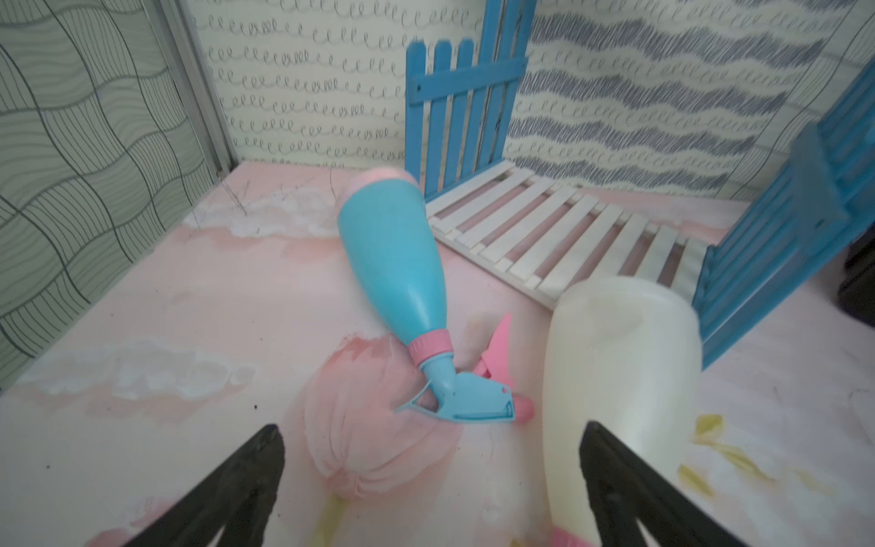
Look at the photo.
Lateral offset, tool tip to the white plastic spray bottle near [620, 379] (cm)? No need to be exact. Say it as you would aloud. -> right ten centimetres
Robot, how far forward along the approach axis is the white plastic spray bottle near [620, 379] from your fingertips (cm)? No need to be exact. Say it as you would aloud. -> six centimetres
